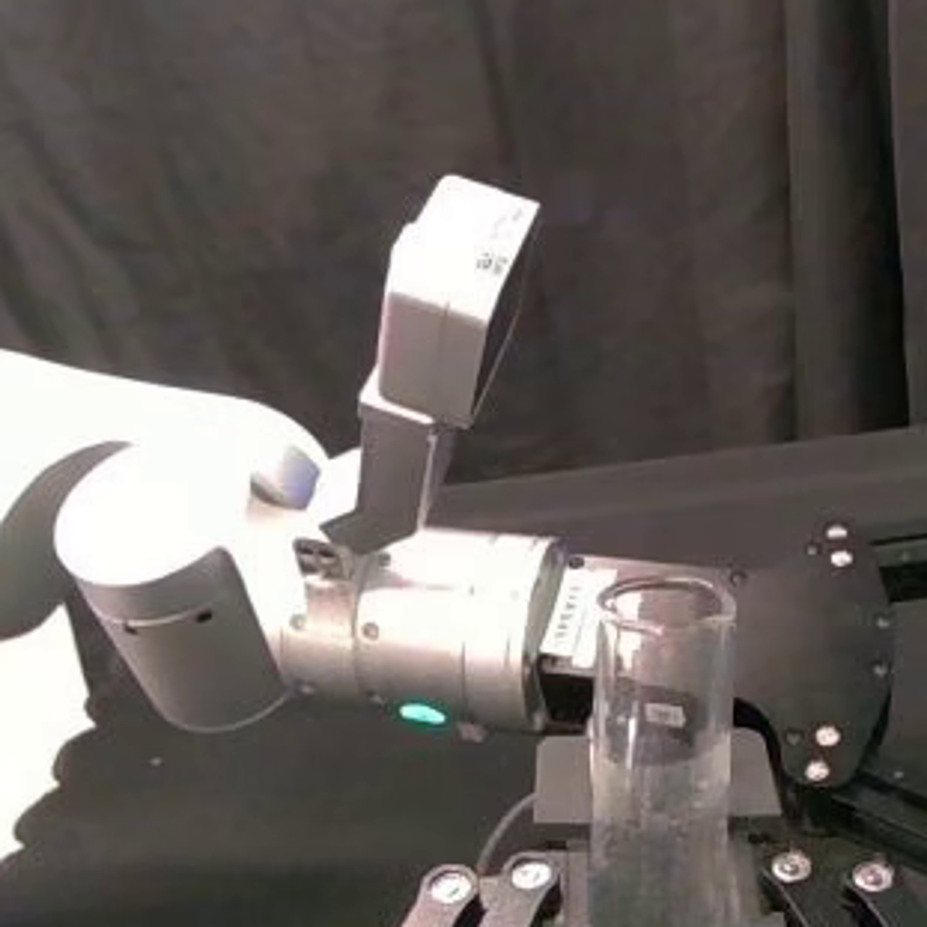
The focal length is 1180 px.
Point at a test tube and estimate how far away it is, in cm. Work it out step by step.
Position in the image: (639, 666)
Endpoints: (594, 792), (725, 792)
Span in the image = 725 - 594 = 131 px
Real span: about 1.6 cm
Distance = focal length * real span / span in the image = 1180 * 1.6 / 131 = 14.4 cm
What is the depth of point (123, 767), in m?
0.50
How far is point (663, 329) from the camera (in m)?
1.20
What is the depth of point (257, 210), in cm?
119.4
